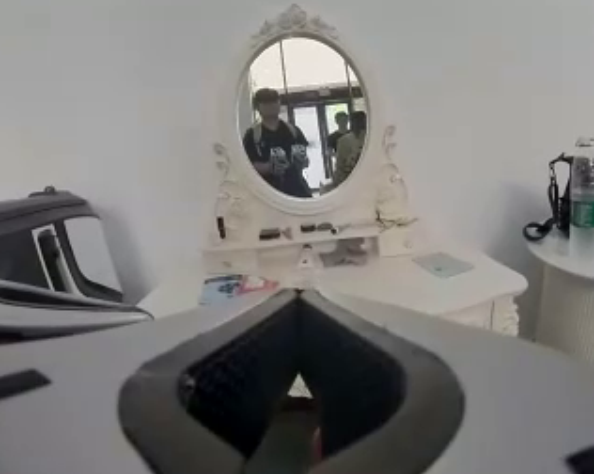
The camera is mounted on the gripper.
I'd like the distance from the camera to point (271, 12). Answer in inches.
29.2
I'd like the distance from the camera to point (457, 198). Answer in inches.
37.4
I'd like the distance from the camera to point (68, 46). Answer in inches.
28.2
